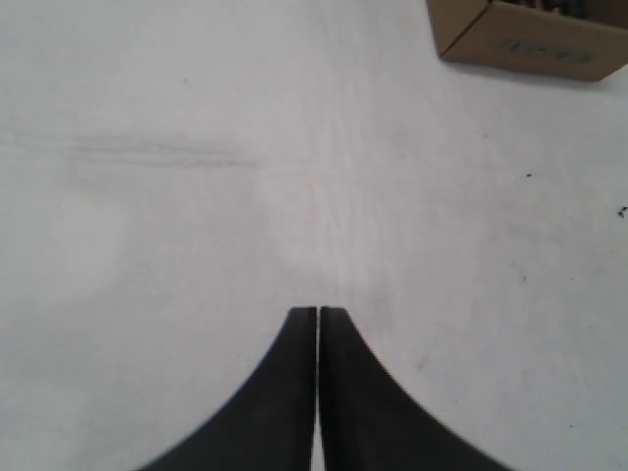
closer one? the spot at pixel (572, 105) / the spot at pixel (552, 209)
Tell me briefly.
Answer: It looks like the spot at pixel (552, 209) is nearer.
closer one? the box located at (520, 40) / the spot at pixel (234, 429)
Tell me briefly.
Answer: It looks like the spot at pixel (234, 429) is nearer.
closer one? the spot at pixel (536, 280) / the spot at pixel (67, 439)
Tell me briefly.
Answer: It looks like the spot at pixel (67, 439) is nearer.
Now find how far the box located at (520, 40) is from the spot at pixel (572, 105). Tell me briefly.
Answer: 8.4 cm
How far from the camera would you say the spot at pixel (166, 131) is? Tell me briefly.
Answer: I'd estimate 26.3 cm.
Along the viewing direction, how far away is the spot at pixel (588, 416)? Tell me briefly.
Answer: The depth is 27.3 cm.
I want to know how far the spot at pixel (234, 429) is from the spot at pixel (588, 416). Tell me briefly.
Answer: About 27.5 cm apart.
